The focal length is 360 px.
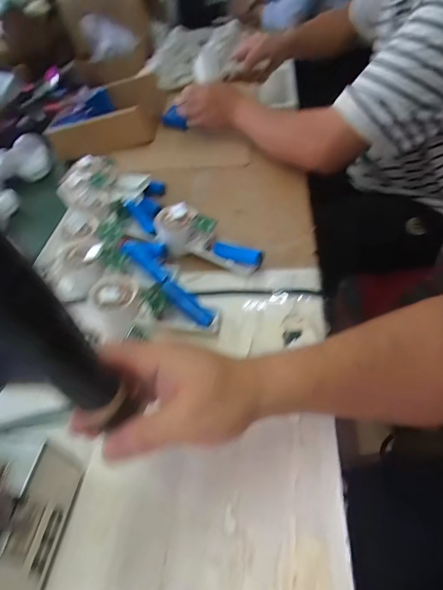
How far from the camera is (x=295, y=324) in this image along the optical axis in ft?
1.396

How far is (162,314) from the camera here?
42.3cm

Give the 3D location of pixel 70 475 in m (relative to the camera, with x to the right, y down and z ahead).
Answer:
(-0.137, 0.164, 0.327)

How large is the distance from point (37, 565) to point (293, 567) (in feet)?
0.657

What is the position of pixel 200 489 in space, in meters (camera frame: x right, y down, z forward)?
(-0.018, 0.170, 0.315)

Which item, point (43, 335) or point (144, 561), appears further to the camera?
point (144, 561)

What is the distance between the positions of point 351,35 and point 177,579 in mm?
1002

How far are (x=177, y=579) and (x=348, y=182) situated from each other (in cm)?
74.5

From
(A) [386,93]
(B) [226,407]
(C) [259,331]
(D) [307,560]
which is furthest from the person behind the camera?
(A) [386,93]

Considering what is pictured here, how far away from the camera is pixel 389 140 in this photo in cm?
52.0

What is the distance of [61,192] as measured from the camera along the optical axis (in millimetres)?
633

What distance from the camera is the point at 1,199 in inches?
26.61

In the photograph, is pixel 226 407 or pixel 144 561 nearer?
pixel 226 407

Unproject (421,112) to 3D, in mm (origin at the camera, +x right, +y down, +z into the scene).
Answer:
(281, -256, 504)

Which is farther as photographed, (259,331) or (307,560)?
(259,331)

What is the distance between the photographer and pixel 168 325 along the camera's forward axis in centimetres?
42.6

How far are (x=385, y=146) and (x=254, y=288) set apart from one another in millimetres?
296

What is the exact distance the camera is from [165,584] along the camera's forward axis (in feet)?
0.943

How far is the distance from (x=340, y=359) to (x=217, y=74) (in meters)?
0.789

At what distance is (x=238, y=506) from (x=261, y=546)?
33 millimetres

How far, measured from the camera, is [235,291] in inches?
18.45

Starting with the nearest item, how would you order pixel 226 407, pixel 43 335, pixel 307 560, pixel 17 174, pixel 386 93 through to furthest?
1. pixel 43 335
2. pixel 226 407
3. pixel 307 560
4. pixel 386 93
5. pixel 17 174

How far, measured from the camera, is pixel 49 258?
1.829ft
